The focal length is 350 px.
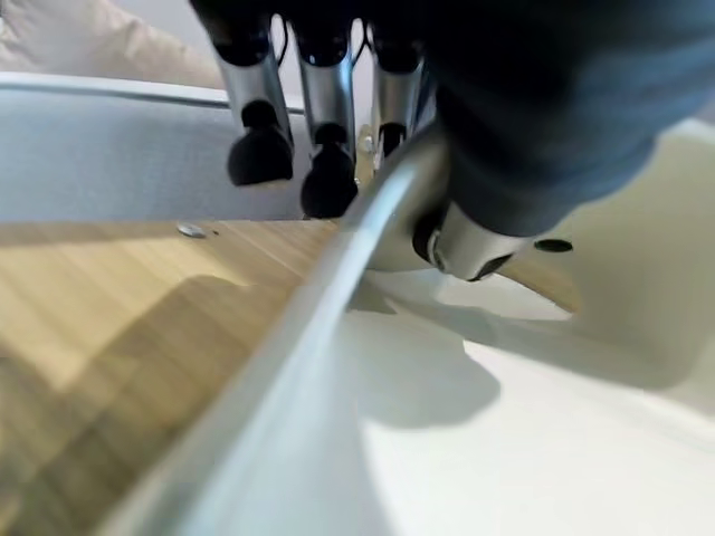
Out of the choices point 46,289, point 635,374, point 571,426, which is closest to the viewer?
point 46,289

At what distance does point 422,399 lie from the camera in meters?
0.111

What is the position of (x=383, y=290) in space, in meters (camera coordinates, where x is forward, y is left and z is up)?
(0.149, -0.009, -0.001)

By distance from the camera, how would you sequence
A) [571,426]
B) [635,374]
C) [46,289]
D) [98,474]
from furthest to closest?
1. [635,374]
2. [571,426]
3. [46,289]
4. [98,474]

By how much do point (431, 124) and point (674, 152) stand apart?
0.073 m

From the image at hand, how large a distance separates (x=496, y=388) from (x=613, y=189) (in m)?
0.081

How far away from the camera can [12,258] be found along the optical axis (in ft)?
0.348

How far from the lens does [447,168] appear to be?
0.088m

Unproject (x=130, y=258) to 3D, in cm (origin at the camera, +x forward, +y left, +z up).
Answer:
(12.3, 8.2, 1.1)

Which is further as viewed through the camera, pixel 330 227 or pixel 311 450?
pixel 330 227

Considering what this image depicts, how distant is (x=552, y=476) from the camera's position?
0.349 ft

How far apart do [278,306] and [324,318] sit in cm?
2.4

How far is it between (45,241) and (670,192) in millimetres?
203

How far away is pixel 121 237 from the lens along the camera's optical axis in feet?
0.434

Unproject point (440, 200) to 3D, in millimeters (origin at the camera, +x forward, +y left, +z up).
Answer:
(103, -23, 26)

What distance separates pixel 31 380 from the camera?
0.077 meters

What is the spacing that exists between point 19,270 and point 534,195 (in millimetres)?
140

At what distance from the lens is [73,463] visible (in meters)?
0.066

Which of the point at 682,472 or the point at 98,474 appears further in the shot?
the point at 682,472

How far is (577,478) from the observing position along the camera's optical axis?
0.109 metres

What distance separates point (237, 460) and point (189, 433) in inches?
0.50

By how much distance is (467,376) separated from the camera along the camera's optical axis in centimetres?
12.5

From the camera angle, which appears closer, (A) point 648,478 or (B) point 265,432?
(B) point 265,432
